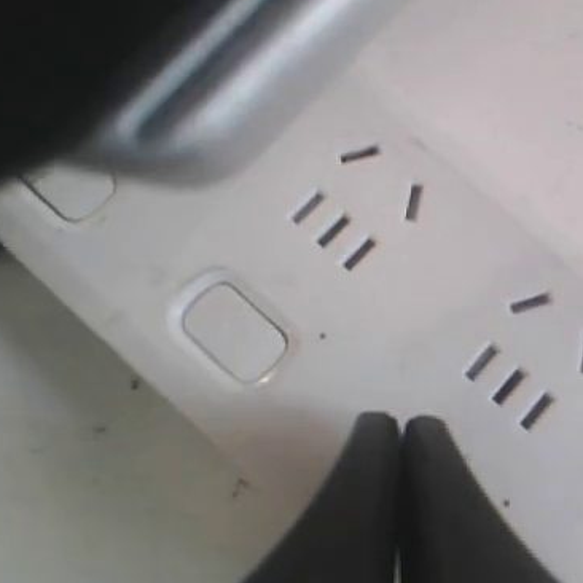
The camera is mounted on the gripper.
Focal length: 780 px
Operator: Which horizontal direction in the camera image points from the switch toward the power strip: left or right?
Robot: Right
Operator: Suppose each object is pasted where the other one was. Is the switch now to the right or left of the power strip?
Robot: Right
